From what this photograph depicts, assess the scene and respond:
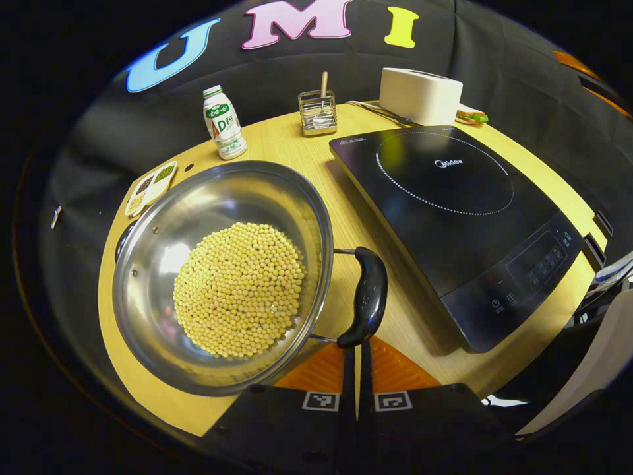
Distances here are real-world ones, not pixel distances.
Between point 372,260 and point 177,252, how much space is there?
0.253m

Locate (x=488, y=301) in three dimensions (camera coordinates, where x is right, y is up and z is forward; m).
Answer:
(0.137, -0.061, 0.122)

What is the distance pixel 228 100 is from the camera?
0.311m

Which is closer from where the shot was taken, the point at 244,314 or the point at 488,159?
the point at 244,314

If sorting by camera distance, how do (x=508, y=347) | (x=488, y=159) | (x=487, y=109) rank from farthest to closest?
(x=487, y=109) > (x=488, y=159) > (x=508, y=347)

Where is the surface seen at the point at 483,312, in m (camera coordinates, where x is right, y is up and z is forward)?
(0.129, -0.069, 0.118)

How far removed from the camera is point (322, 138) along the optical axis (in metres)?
0.400

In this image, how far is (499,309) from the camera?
11.4cm

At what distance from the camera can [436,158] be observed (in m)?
0.235

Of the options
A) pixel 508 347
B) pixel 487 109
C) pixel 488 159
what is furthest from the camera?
pixel 487 109

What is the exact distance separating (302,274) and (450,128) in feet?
1.270

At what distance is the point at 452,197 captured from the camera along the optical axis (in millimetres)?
193

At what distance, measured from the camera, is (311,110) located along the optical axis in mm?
387

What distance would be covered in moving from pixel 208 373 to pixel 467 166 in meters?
0.408

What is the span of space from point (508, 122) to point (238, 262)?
46.94 inches

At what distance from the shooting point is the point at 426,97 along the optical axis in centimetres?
30.5

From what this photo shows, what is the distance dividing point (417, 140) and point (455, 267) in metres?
0.238

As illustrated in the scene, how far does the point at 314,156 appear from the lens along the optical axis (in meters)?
0.364

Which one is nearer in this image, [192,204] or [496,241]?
[496,241]

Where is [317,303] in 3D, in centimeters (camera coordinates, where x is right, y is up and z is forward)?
(-0.1, -4.7, 12.8)

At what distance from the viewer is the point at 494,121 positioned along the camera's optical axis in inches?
21.35

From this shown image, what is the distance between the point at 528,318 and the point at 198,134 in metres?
0.911

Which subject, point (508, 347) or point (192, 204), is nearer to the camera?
point (508, 347)
